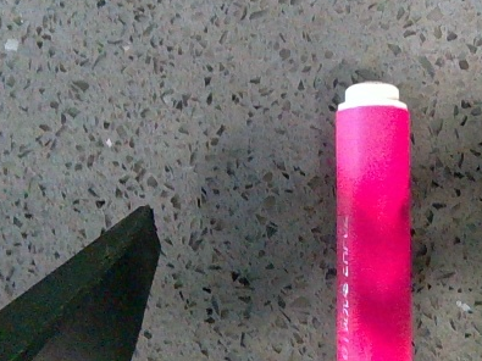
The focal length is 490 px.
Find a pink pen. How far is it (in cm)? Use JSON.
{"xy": [372, 120], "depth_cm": 9.8}
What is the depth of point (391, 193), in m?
0.096
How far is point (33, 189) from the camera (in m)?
0.119
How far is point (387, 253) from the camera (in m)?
0.095
